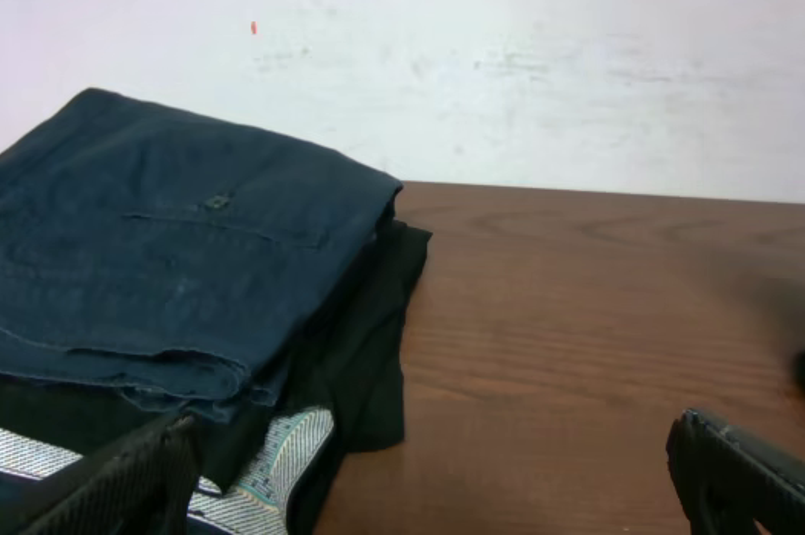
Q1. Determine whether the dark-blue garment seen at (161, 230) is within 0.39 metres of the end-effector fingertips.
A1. yes

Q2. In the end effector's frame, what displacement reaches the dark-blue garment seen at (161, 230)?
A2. 0.152 metres left, 0.032 metres down, 0.181 metres forward

